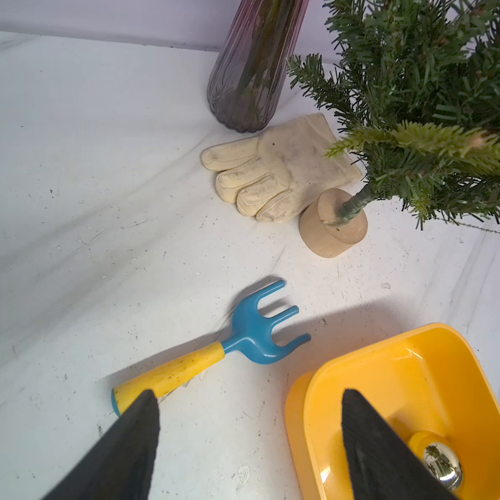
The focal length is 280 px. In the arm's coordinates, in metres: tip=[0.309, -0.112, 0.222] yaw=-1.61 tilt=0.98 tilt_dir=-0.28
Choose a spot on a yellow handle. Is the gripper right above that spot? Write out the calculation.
Yellow handle: at (176, 372)
Going straight down, the gripper lands at: (183, 401)
Offset right in the image ≈ -0.013 m
Offset up in the image ≈ 0.023 m
Image right, in the arm's axes = (cos(yaw), sin(yaw)) = (cos(-1.61), sin(-1.61)) = (-0.039, -0.999)
Image up, in the arm's axes = (-sin(yaw), cos(yaw)) = (0.999, -0.039)
Move = offset right * image right + offset up * image up = -0.013 * (-0.039, -0.999) + 0.023 * (0.999, -0.039) = (0.023, 0.012) m
Goal = tip + move = (0.309, -0.112) + (0.023, 0.012) = (0.332, -0.100) m
Length of the move = sqrt(0.023^2 + 0.012^2) = 0.026 m
Lined up (within 0.02 m)? 0.026 >= 0.02, so no
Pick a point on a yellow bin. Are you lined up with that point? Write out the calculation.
Yellow bin: at (417, 373)
Going straight down, the gripper lands at: (183, 401)
Offset right in the image ≈ 0.302 m
Offset up in the image ≈ 0.029 m
Image right, in the arm's axes = (cos(yaw), sin(yaw)) = (cos(-1.61), sin(-1.61)) = (-0.039, -0.999)
Image up, in the arm's axes = (-sin(yaw), cos(yaw)) = (0.999, -0.039)
Move = offset right * image right + offset up * image up = 0.302 * (-0.039, -0.999) + 0.029 * (0.999, -0.039) = (0.017, -0.303) m
Goal = tip + move = (0.309, -0.112) + (0.017, -0.303) = (0.326, -0.415) m
Length of the move = sqrt(0.017^2 + (-0.303)^2) = 0.303 m
Lined up (within 0.02 m)? 0.303 >= 0.02, so no
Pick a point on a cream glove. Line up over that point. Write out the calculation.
Cream glove: at (276, 169)
Going straight down, the gripper lands at: (183, 401)
Offset right in the image ≈ 0.096 m
Offset up in the image ≈ 0.277 m
Image right, in the arm's axes = (cos(yaw), sin(yaw)) = (cos(-1.61), sin(-1.61)) = (-0.039, -0.999)
Image up, in the arm's axes = (-sin(yaw), cos(yaw)) = (0.999, -0.039)
Move = offset right * image right + offset up * image up = 0.096 * (-0.039, -0.999) + 0.277 * (0.999, -0.039) = (0.273, -0.107) m
Goal = tip + move = (0.309, -0.112) + (0.273, -0.107) = (0.582, -0.219) m
Length of the move = sqrt(0.273^2 + (-0.107)^2) = 0.293 m
Lined up to begin with (within 0.02 m)? 0.293 >= 0.02, so no
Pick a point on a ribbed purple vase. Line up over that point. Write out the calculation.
Ribbed purple vase: at (245, 84)
Going straight down, the gripper lands at: (183, 401)
Offset right in the image ≈ 0.030 m
Offset up in the image ≈ 0.339 m
Image right, in the arm's axes = (cos(yaw), sin(yaw)) = (cos(-1.61), sin(-1.61)) = (-0.039, -0.999)
Image up, in the arm's axes = (-sin(yaw), cos(yaw)) = (0.999, -0.039)
Move = offset right * image right + offset up * image up = 0.030 * (-0.039, -0.999) + 0.339 * (0.999, -0.039) = (0.337, -0.043) m
Goal = tip + move = (0.309, -0.112) + (0.337, -0.043) = (0.646, -0.155) m
Length of the move = sqrt(0.337^2 + (-0.043)^2) = 0.340 m
Lined up to begin with (within 0.02 m)? 0.340 >= 0.02, so no
